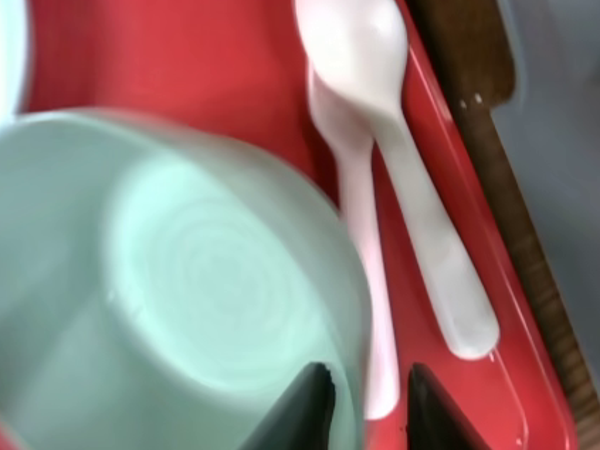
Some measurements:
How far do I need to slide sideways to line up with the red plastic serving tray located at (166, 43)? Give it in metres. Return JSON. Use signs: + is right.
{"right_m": -0.070}
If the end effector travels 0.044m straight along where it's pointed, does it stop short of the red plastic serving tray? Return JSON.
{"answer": true}
